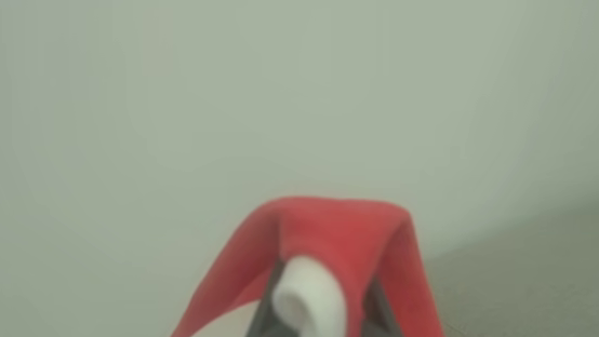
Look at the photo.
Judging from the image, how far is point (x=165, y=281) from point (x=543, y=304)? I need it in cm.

48.0 cm

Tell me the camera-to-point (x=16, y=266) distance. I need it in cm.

58.4 cm

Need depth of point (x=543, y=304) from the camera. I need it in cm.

63.4 cm

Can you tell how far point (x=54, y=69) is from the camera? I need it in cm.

55.6 cm

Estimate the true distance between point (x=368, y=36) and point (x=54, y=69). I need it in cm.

39.6 cm

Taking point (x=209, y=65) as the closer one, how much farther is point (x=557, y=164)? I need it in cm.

42.1 cm

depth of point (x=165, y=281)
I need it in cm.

68.6 cm

